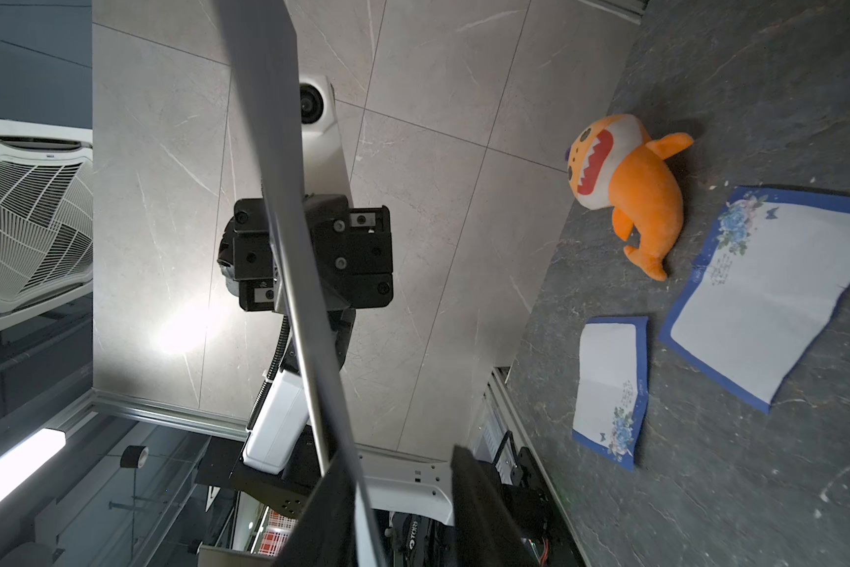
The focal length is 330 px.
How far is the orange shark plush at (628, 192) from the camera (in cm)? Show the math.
Actual size ~ 15.0 cm
Edge pixels: (568, 174), (682, 209)
Size in the image = sqrt((682 - 568)**2 + (209 - 174)**2) = 119 px
Depth = focal length * actual size / size in the image = 330 * 15.0 / 119 = 41.6 cm
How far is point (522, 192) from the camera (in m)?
0.689
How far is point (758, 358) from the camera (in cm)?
29.0
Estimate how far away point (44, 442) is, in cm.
61.2
